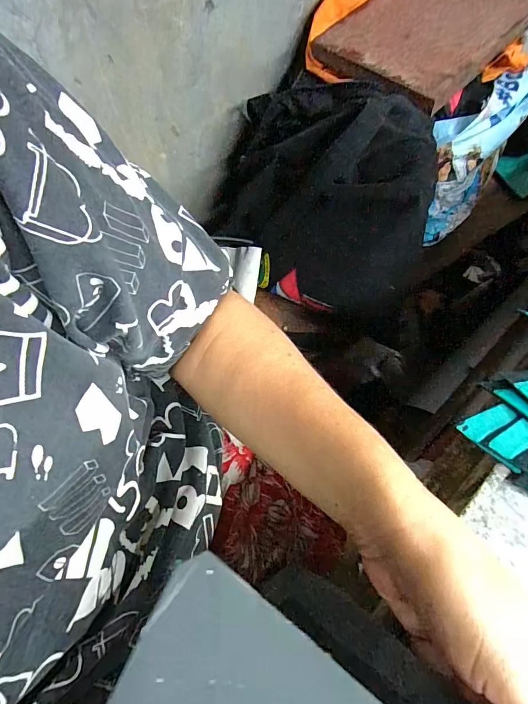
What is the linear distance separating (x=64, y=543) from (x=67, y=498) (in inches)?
1.32

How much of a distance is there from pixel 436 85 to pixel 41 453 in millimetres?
512

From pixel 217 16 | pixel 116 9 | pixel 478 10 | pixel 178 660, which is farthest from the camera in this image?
pixel 478 10

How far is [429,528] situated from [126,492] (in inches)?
7.87

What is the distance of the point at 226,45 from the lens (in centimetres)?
44.6

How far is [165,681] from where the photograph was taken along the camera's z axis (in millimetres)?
115

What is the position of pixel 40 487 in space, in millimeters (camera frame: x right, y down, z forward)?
(-108, 65, 184)

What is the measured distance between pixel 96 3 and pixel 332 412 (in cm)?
40.4

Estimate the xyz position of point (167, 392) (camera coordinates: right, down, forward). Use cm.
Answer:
(-8.8, 3.7, 34.6)

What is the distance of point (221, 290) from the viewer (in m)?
0.261

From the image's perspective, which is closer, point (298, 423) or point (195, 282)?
point (298, 423)

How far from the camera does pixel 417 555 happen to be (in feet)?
0.517

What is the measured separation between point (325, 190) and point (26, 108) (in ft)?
1.167

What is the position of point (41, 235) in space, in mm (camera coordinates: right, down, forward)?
(-85, -45, 147)

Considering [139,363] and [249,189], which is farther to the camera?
[249,189]

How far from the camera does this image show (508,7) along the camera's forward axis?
1.479 feet

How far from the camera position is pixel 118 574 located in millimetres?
277

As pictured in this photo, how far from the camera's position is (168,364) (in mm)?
277

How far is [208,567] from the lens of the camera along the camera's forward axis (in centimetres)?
12.9

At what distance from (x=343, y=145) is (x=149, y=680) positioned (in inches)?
18.29

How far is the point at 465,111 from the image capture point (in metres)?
0.454

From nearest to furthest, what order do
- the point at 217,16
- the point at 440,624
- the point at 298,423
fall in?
the point at 440,624 < the point at 298,423 < the point at 217,16

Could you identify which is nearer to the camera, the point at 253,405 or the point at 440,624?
the point at 440,624
